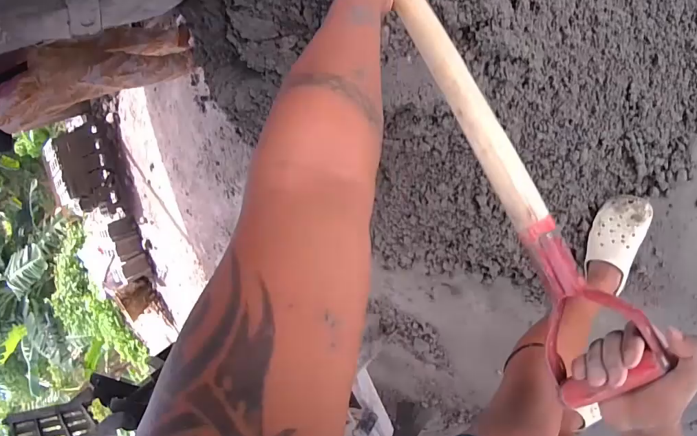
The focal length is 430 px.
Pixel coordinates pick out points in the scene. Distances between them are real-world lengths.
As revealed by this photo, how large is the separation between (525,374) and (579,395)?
246mm

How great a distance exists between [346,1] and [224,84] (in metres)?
0.526

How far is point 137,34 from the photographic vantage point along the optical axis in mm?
1327

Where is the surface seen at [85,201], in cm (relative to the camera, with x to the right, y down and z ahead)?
(-188.2, -10.6, 258.1)

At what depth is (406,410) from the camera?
57.1cm

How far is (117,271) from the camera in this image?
2.884m

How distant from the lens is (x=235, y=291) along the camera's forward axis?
0.644ft

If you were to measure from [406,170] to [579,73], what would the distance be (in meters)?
0.393

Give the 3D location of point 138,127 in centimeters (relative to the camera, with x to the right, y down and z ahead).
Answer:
(-128.5, -51.2, 229.2)

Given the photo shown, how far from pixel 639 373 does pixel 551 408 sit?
26.1 centimetres

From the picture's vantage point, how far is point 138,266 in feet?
9.325

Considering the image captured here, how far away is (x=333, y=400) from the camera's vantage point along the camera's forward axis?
7.29 inches

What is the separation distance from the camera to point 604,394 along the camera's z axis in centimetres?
30.5

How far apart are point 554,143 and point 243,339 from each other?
70.0 centimetres

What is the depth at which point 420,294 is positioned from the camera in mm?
1341

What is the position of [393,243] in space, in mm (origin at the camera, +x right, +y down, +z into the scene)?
(129, 74, 1228)

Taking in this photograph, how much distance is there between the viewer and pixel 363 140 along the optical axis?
29.2 cm
